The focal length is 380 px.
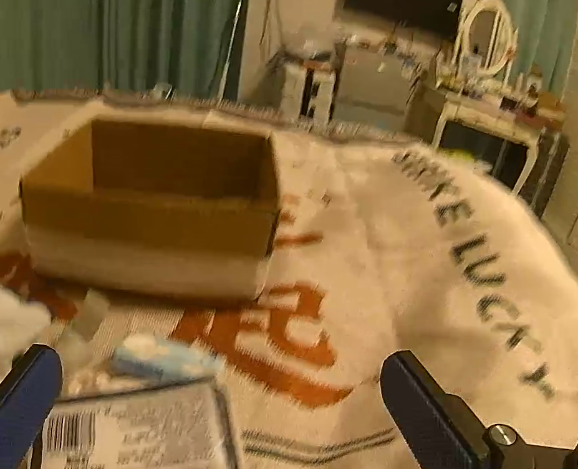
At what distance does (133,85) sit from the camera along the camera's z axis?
7.108 feet

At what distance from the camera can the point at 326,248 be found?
426 mm

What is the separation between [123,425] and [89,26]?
2.376m

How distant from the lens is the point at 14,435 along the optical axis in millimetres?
63

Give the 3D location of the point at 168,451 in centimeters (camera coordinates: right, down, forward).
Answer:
(-5.4, 10.4, 15.6)

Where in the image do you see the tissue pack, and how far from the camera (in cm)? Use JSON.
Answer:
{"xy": [135, 448], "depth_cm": 15.4}

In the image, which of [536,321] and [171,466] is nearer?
[171,466]

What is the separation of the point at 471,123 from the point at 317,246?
1884 mm

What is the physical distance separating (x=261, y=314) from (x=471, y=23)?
7.885 ft

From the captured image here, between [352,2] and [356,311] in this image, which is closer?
[356,311]

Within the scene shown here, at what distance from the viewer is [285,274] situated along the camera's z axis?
0.388 meters

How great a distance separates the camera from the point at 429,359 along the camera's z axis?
11.16 inches

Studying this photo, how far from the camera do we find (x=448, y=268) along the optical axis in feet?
1.246

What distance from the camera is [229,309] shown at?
1.090ft

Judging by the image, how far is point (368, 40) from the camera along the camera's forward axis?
197.5 centimetres

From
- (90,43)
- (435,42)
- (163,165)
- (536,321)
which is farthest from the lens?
(435,42)

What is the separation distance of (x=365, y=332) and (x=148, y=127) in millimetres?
322

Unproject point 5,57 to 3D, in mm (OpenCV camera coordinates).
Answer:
(-1113, -742, 1121)
